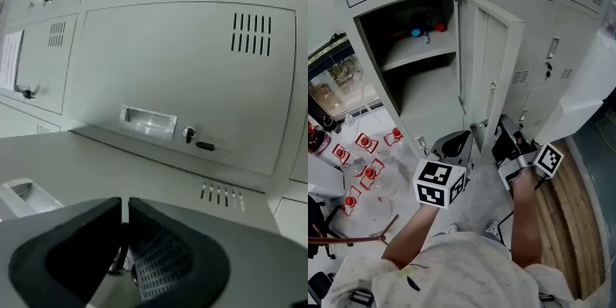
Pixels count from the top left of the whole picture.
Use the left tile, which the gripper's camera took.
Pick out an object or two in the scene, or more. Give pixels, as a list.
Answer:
- recessed handle (24,194)

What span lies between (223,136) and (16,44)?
2.227 feet

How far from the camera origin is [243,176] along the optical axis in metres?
0.276

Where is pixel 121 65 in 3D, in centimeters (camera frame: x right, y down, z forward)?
(-6.0, -16.8, 30.3)

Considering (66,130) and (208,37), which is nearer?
(208,37)

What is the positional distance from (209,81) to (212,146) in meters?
0.101

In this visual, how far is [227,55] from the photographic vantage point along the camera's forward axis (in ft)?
0.781

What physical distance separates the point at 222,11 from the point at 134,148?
0.930 ft

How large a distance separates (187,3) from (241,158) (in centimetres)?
27.1

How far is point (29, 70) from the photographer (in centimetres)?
40.8

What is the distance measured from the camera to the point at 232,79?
0.806 ft

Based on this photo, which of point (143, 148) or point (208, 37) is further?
point (143, 148)

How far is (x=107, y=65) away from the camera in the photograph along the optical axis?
31.3cm

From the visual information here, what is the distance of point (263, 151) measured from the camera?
0.839ft

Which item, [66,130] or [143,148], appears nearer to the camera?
[143,148]

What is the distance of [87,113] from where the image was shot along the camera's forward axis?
0.355 meters

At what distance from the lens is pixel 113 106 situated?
1.076 feet

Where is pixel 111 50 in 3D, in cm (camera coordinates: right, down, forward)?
(-8.3, -20.5, 30.3)
